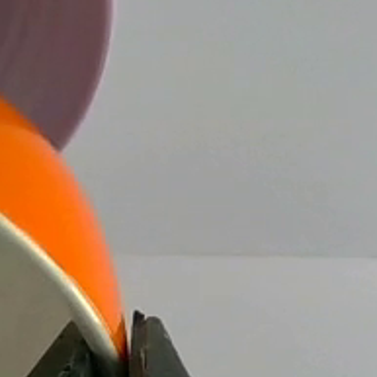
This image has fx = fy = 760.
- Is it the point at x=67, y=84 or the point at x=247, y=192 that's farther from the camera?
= point at x=247, y=192
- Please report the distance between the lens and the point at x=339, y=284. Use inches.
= 37.3
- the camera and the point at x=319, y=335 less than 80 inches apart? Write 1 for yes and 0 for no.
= 1
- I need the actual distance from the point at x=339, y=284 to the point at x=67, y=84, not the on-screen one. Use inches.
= 31.2
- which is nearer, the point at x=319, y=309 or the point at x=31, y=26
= point at x=31, y=26
